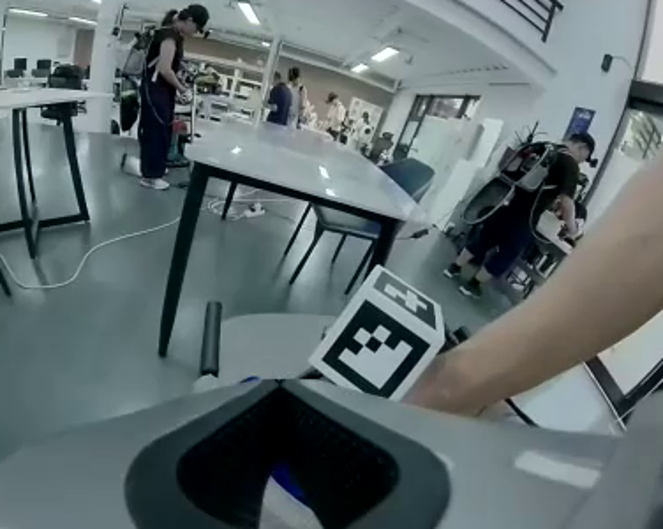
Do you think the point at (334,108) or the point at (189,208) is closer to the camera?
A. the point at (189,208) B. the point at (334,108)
A
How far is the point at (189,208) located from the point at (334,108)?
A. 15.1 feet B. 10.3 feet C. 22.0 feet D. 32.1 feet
A
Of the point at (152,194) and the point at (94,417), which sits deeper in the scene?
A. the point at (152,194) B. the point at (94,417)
A
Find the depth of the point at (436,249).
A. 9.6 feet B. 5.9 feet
A
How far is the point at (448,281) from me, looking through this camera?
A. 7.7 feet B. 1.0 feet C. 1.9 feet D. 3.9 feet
A
